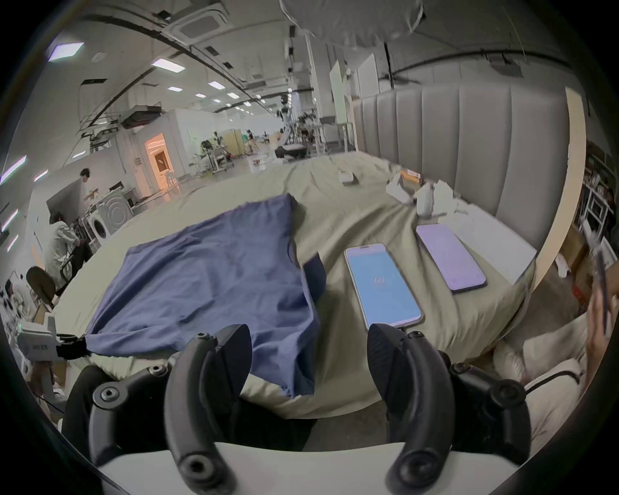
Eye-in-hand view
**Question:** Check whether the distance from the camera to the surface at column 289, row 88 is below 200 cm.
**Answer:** nope

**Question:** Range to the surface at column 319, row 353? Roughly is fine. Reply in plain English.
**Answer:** Maybe 18 cm.

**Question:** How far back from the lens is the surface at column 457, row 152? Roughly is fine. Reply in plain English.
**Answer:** Approximately 35 cm.

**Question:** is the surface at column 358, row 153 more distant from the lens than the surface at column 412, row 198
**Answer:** yep

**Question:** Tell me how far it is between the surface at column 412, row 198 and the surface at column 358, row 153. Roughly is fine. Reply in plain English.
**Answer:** About 72 cm.

